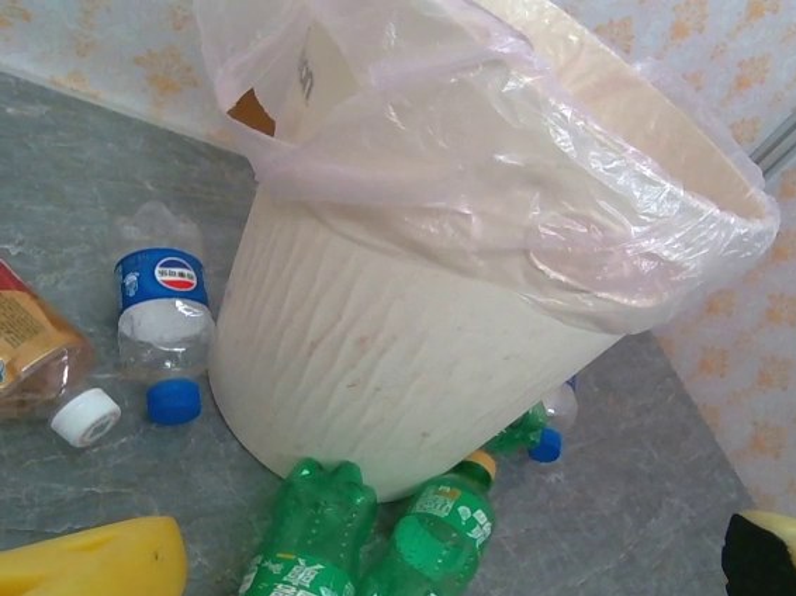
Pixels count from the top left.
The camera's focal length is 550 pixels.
**Question:** Would moving the gripper to the right take it toward the orange-tinted bottle?
**Answer:** No.

**Question:** To bring the white cap near (92, 413) into line with the stationary gripper, toward which side of the picture should it be moved?
**Answer:** Right.

